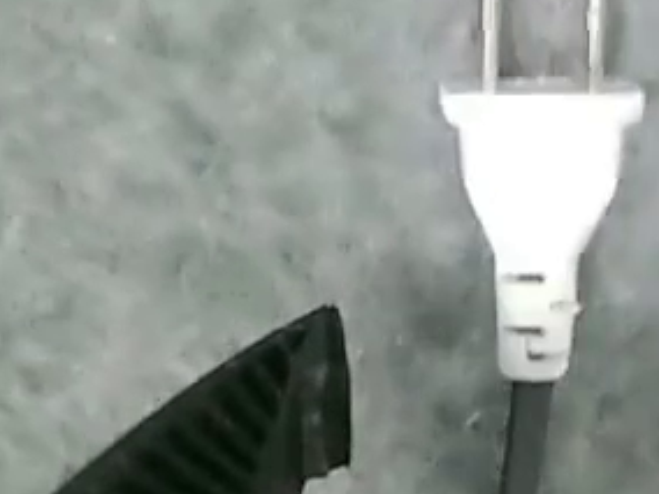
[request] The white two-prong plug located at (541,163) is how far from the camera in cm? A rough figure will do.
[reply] 14 cm or so.
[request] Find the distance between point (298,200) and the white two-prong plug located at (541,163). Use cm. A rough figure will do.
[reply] The distance is about 3 cm.
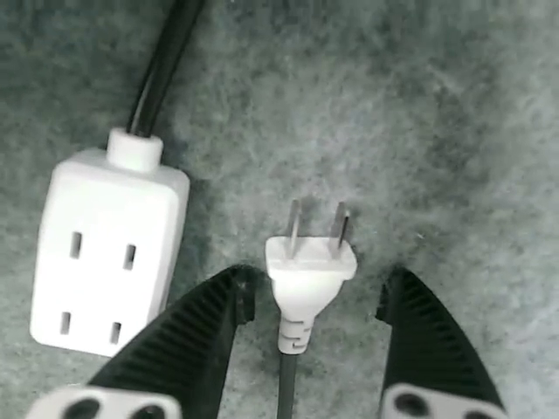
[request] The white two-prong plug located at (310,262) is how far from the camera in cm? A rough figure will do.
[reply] 12 cm or so.
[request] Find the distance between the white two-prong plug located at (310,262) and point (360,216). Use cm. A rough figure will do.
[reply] The distance is about 2 cm.
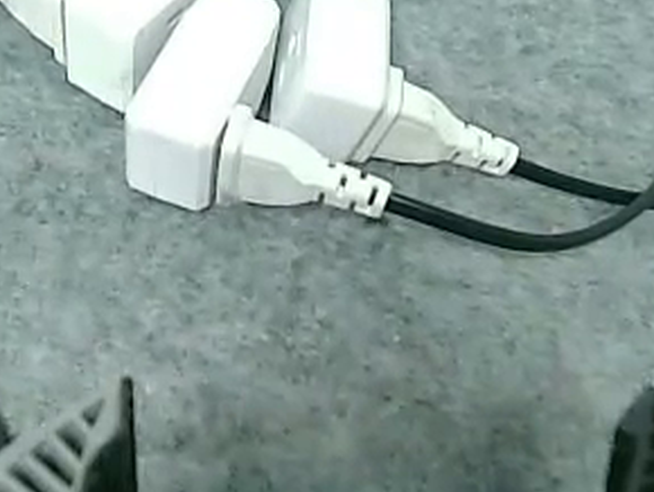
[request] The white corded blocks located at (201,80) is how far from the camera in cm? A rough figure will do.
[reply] 19 cm or so.
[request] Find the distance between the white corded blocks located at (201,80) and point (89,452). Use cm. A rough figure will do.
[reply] The distance is about 10 cm.
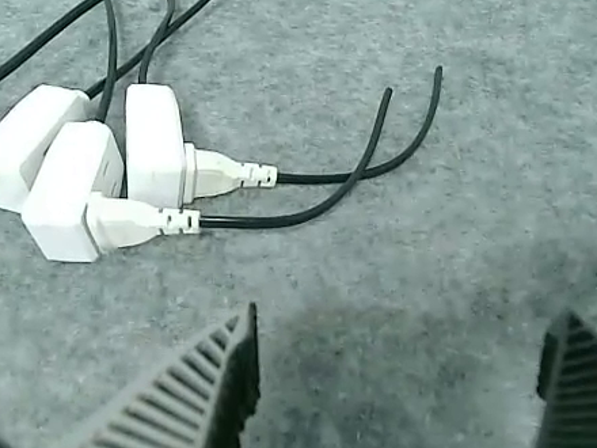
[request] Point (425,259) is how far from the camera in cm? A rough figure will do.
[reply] 20 cm or so.
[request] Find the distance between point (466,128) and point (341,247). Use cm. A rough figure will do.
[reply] The distance is about 7 cm.
